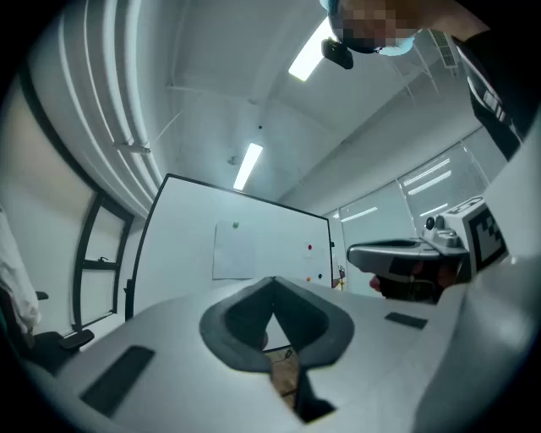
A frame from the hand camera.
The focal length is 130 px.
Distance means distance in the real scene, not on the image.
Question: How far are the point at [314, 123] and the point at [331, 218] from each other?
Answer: 1.75 metres

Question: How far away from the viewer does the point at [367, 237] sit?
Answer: 1.68 metres

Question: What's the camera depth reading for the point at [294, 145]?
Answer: 2.21 metres

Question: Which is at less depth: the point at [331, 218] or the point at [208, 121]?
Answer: The point at [208, 121]

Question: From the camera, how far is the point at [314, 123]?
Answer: 1.78 metres

